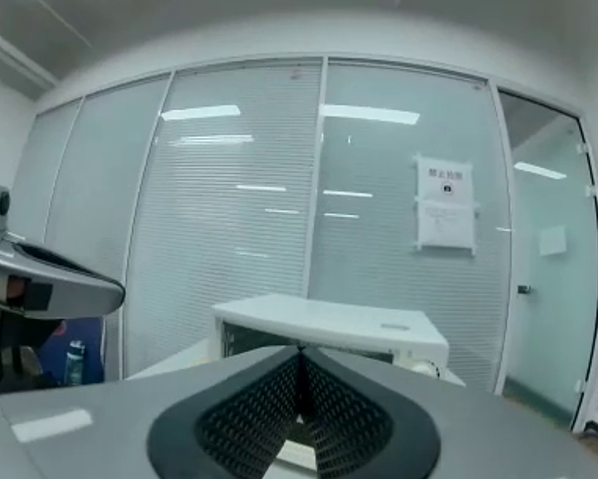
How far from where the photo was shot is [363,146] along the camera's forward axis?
1.133 meters

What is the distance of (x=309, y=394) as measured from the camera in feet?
0.325

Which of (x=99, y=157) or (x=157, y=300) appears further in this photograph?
(x=99, y=157)

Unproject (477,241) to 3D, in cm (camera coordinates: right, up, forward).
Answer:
(88.4, -1.2, 100.4)

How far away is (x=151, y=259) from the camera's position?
1.224 metres

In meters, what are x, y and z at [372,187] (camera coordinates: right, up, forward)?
(0.359, 0.252, 1.106)

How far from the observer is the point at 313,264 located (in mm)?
1106

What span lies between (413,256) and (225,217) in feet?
3.115

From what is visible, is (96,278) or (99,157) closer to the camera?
(96,278)

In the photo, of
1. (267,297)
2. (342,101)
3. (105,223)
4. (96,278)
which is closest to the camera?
(96,278)

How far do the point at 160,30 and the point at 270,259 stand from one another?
2.193m

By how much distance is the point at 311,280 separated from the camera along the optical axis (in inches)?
43.28

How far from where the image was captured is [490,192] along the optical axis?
1.016 metres

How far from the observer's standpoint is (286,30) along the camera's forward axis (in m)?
1.275

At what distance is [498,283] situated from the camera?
0.966m

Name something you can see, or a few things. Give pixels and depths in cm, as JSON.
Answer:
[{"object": "paper notice", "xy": [444, 203], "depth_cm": 103.9}]

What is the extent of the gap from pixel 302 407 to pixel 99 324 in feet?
3.663

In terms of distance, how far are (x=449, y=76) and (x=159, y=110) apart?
186.3cm
